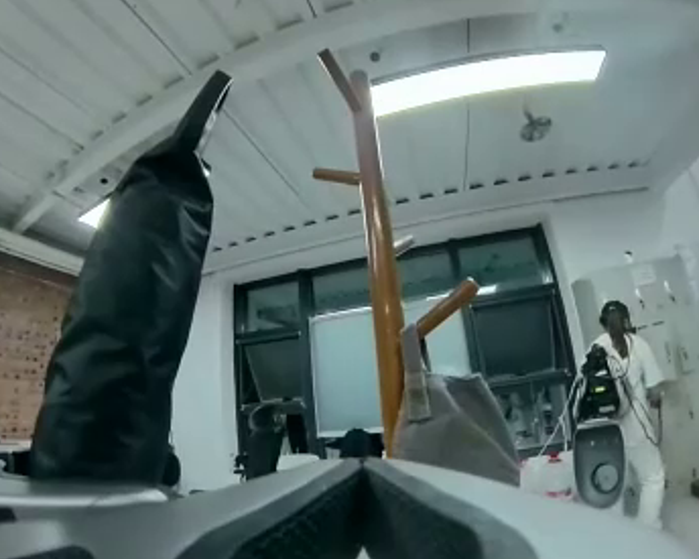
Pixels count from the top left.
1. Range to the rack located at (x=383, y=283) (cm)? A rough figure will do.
29 centimetres.
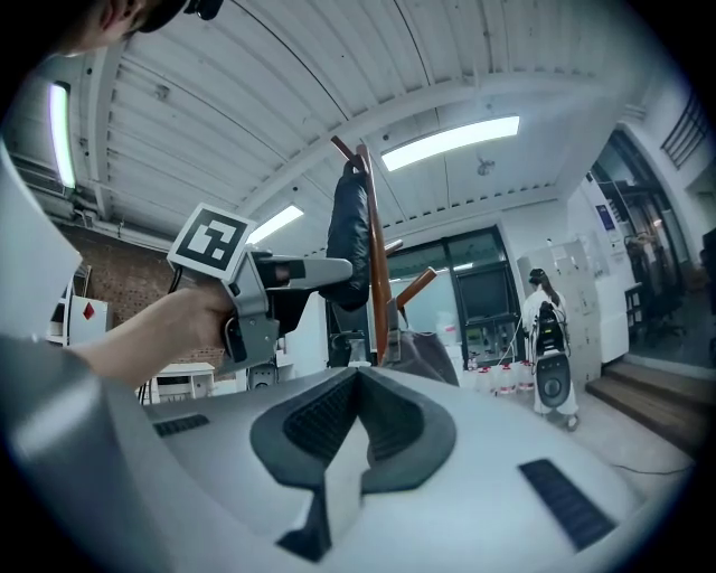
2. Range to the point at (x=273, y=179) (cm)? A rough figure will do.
137 centimetres.
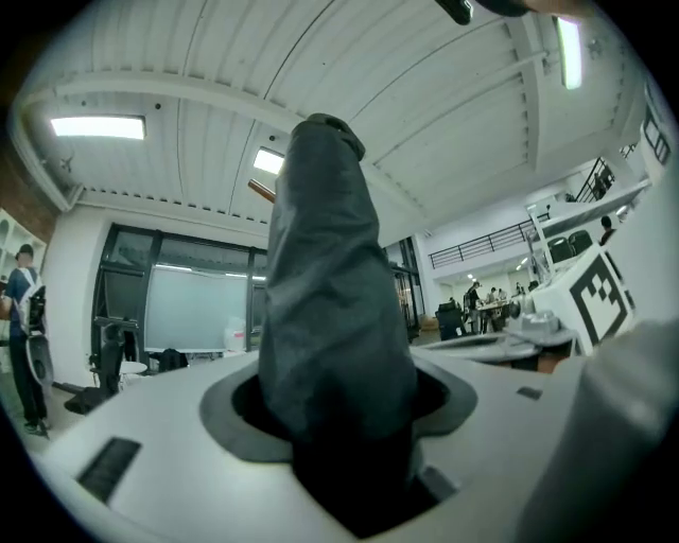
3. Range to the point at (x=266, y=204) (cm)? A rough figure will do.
201 centimetres.
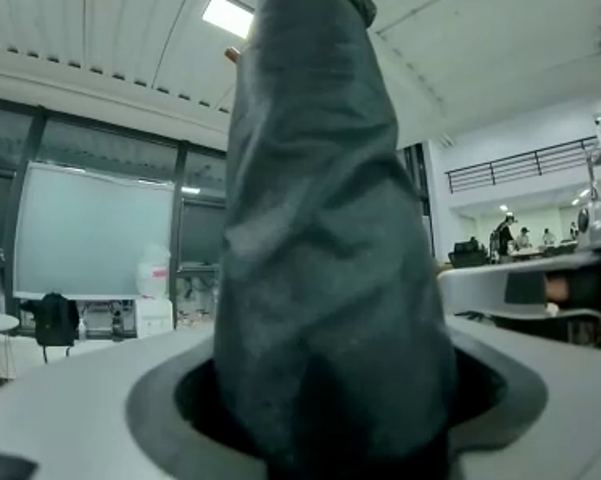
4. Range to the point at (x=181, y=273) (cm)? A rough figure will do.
252 centimetres.
